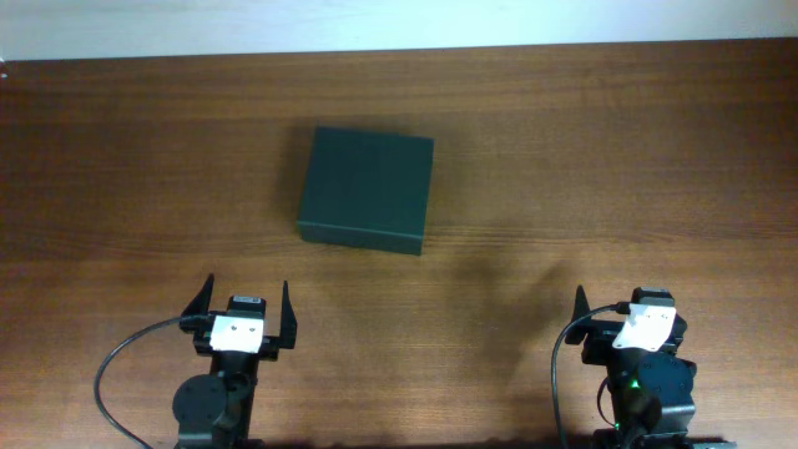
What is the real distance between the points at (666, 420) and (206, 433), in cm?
47.1
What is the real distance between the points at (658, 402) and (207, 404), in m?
0.464
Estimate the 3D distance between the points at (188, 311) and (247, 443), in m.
0.179
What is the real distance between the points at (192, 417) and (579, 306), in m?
0.484
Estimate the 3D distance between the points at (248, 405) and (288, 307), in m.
0.129
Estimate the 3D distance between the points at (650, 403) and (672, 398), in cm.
2.8
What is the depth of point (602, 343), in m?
0.714
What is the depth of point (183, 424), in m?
0.582
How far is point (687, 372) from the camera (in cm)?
59.8
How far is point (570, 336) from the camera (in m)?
0.744
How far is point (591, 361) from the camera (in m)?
0.745
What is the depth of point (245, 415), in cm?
66.8
